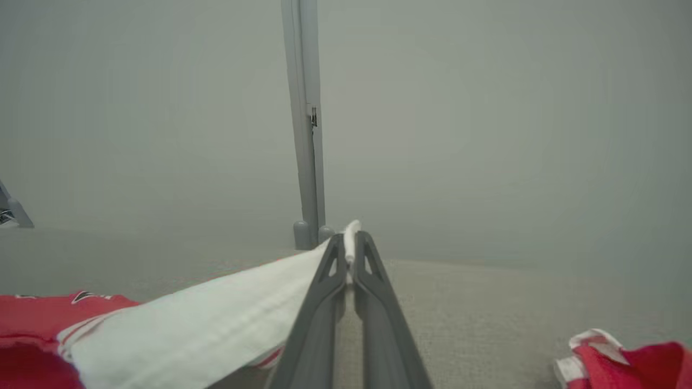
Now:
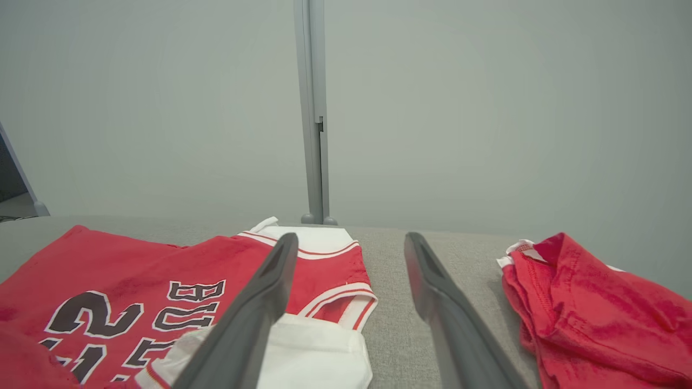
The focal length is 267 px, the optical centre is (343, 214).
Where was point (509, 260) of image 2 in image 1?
[579, 369]
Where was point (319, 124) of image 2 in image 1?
[311, 117]
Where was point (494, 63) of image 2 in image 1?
[537, 40]
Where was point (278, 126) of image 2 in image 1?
[263, 117]
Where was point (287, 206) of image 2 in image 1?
[280, 210]
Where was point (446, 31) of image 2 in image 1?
out of view
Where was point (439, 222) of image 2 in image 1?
[454, 235]
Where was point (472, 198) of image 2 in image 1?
[496, 208]
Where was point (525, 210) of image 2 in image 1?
[560, 225]
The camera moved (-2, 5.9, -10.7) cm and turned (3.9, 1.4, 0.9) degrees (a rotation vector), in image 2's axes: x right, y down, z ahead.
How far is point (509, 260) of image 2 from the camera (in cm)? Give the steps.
In image 1: (579, 369)
Lens distortion: too large to triangulate
Depth: about 26.0 cm
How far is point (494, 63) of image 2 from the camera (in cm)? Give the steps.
In image 1: (537, 40)
Lens distortion: too large to triangulate
Depth: about 52.9 cm
